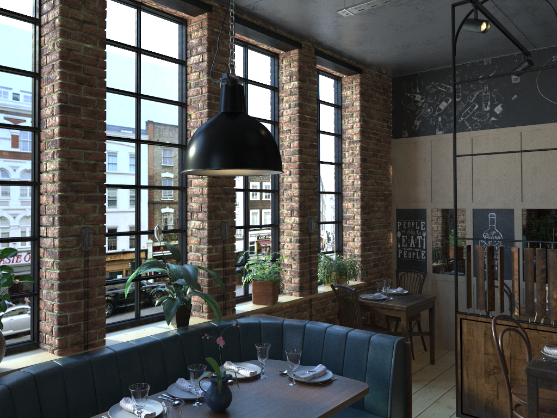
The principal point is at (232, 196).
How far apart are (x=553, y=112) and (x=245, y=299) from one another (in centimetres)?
368

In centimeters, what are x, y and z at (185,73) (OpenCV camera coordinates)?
(-39, -100, 388)

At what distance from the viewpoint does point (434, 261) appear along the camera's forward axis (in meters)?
5.70

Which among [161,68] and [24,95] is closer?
[24,95]

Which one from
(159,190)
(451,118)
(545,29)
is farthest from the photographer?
(451,118)

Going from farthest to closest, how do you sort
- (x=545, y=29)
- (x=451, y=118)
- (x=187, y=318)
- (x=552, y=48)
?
(x=451, y=118), (x=552, y=48), (x=545, y=29), (x=187, y=318)

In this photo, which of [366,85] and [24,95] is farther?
[366,85]

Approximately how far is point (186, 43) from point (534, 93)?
12.2 ft

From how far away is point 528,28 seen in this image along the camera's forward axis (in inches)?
174

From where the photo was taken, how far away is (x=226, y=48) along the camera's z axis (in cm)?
388

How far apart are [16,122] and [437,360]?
478cm

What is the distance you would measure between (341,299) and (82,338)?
117 inches

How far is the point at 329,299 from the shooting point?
16.3ft

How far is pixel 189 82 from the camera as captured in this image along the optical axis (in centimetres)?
389

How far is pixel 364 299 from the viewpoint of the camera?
4939 mm

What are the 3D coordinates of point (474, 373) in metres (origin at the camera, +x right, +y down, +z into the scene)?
(1.89, 1.39, 3.75)

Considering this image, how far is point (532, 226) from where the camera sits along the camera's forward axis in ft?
16.5

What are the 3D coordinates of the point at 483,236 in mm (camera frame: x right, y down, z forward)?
(2792, 443, 5332)

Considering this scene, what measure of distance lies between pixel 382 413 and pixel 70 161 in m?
2.49

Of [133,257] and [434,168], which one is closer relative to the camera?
[133,257]

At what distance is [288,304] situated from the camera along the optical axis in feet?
14.6

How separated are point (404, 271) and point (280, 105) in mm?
2632

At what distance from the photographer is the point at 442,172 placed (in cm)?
565
